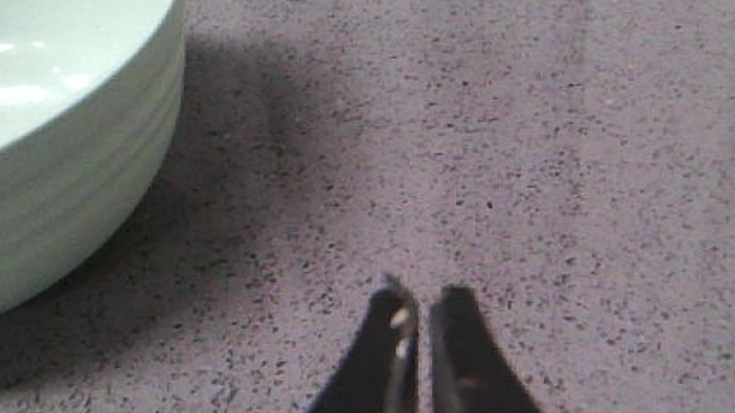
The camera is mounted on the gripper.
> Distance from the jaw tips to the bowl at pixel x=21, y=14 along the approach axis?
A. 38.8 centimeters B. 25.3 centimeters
B
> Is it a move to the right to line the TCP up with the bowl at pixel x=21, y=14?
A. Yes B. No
B
